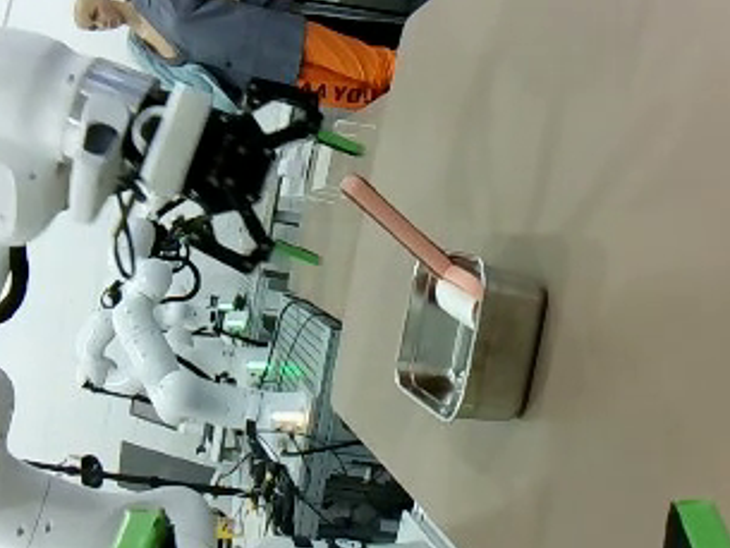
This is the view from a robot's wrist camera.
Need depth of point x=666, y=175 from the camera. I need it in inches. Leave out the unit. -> 20
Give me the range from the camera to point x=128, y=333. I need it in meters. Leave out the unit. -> 2.27
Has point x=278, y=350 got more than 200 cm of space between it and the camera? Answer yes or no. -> Yes.
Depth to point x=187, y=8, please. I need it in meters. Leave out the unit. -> 3.15
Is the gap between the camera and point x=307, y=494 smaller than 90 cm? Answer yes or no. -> No.
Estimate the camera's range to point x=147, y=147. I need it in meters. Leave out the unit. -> 0.59
